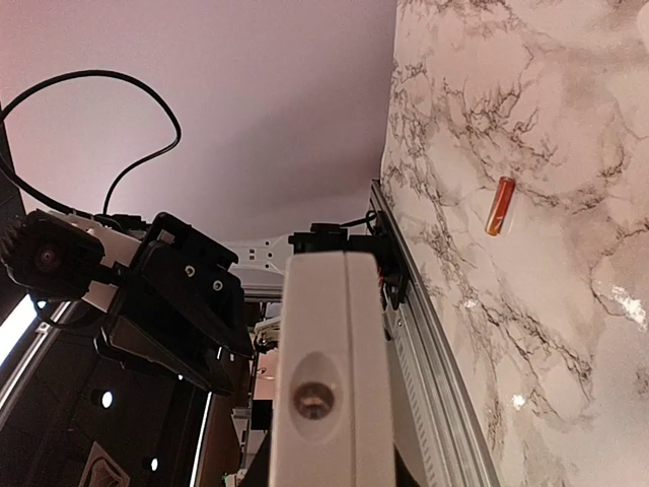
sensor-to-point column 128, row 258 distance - 0.195m
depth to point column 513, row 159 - 0.208m
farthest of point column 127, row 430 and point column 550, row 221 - point column 127, row 430
